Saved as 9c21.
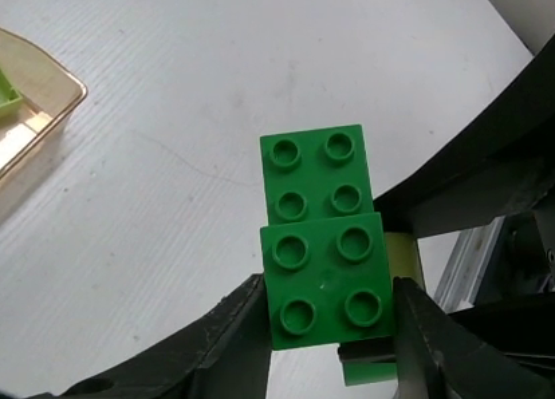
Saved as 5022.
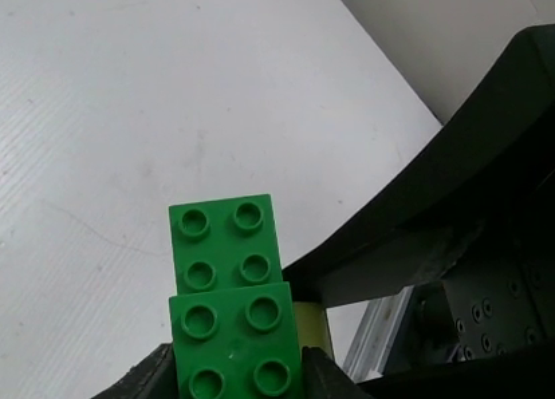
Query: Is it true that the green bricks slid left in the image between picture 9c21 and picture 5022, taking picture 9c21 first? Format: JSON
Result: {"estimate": "yes"}
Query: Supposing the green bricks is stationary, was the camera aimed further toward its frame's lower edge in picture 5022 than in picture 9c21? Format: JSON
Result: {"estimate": "no"}
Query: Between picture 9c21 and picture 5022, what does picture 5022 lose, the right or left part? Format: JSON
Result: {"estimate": "left"}
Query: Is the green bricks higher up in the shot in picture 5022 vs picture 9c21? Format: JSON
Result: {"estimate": "no"}
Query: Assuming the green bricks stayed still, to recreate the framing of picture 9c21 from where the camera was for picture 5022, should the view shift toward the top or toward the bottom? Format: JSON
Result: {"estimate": "toward the bottom"}
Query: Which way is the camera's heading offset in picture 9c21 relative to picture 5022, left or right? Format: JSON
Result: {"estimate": "left"}
